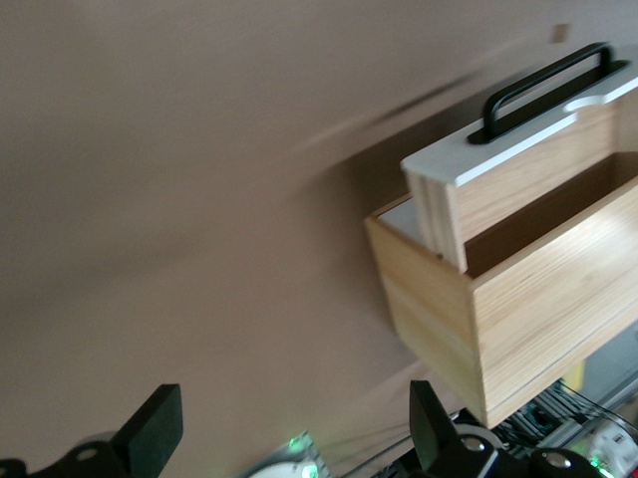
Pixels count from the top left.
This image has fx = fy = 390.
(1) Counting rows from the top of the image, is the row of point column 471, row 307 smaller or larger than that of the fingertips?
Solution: Smaller
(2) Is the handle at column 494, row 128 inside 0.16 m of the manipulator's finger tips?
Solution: No
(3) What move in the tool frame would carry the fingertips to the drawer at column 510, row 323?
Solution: 0.215 m to the right, 0.047 m down and 0.250 m forward
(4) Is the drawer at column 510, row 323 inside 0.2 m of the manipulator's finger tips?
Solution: No
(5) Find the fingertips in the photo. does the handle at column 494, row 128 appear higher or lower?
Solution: Higher
